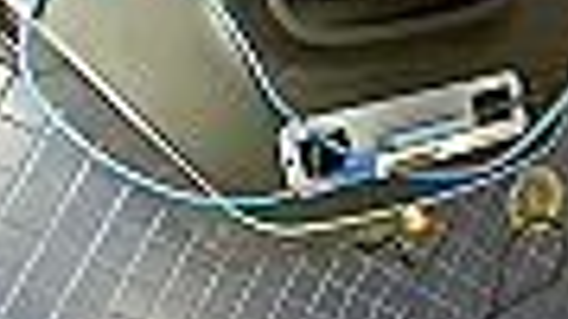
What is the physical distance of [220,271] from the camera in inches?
29.25

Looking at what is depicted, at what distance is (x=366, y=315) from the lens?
0.83 metres

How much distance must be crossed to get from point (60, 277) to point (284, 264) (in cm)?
27.6

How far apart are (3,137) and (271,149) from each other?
1.256 feet

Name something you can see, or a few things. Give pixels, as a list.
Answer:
- blue cable (60, 105)

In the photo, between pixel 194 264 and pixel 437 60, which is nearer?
pixel 437 60

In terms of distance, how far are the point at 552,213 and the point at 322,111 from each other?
68.1 centimetres

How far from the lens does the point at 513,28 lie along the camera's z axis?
0.48m

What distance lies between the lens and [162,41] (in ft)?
1.25

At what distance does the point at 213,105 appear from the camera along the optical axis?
392mm

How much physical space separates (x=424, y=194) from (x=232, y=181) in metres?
0.15

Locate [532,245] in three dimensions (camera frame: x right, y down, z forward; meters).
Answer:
(0.427, 0.147, 0.944)

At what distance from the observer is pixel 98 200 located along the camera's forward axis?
0.69 meters

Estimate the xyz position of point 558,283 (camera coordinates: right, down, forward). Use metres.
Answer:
(0.493, 0.222, 0.978)

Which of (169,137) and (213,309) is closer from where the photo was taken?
(169,137)

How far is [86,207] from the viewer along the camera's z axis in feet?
2.23

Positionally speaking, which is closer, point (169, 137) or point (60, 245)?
point (169, 137)

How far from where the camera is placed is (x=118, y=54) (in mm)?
372
